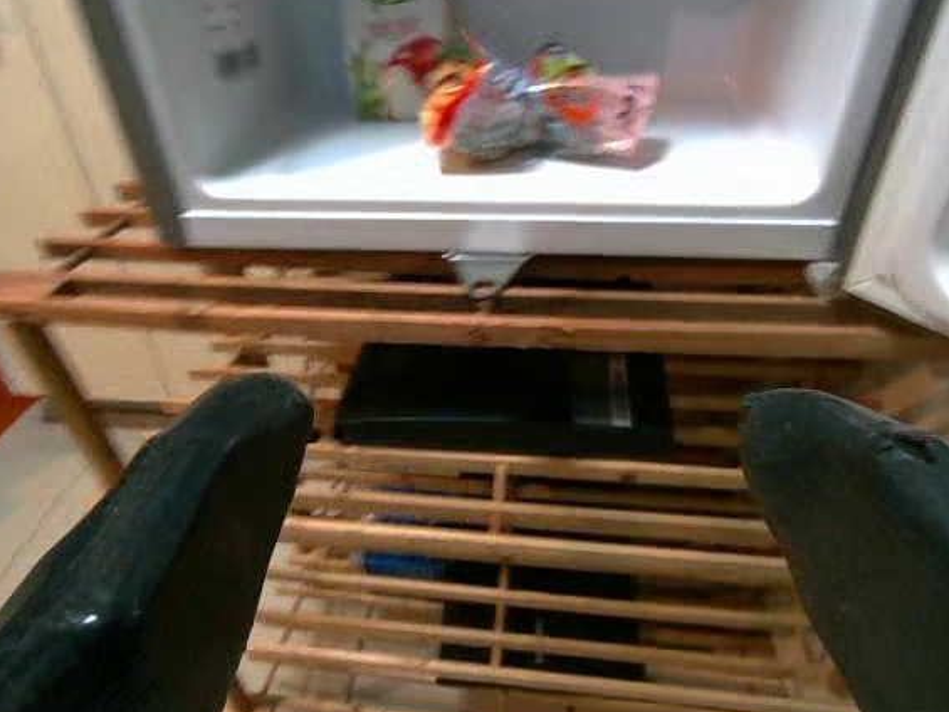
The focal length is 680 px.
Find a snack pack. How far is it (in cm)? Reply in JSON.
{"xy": [392, 0], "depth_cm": 45.1}
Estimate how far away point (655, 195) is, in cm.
37.1
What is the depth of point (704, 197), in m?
0.366
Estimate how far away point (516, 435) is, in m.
0.503
